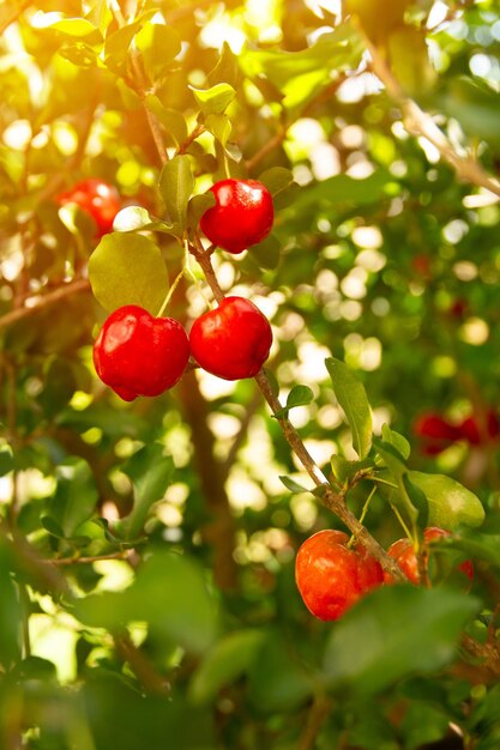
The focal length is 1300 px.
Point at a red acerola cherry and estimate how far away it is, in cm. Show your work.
Position in the image: (140, 352)
Opposite edges: (94, 349), (188, 356)
Span in the image = sqrt((188 - 94)^2 + (356 - 349)^2) = 94 px
Physical span ≈ 2.2 cm
Distance = focal length * physical span / span in the image = 1300 * 2.2 / 94 = 30.4 cm
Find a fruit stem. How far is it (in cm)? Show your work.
Position in the image: (362, 514)
Opposite edges: (349, 548), (374, 487)
Span in the image = sqrt((374 - 349)^2 + (548 - 487)^2) = 66 px
Physical span ≈ 1.6 cm
Distance = focal length * physical span / span in the image = 1300 * 1.6 / 66 = 31.5 cm
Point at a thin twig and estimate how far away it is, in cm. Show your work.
Position in the image: (89, 558)
Opposite edges: (47, 561), (130, 554)
Span in the image = sqrt((130 - 47)^2 + (561 - 554)^2) = 83 px
Physical span ≈ 2.2 cm
Distance = focal length * physical span / span in the image = 1300 * 2.2 / 83 = 34.5 cm
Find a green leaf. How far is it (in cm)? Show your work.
Position in the image: (396, 636)
Opposite edges: (324, 671), (477, 599)
Span in the image = sqrt((477 - 324)^2 + (671 - 599)^2) = 169 px
Physical span ≈ 2.9 cm
Distance = focal length * physical span / span in the image = 1300 * 2.9 / 169 = 22.3 cm
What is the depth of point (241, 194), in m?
0.30
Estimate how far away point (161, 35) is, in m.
0.34
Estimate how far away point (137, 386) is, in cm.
30.9
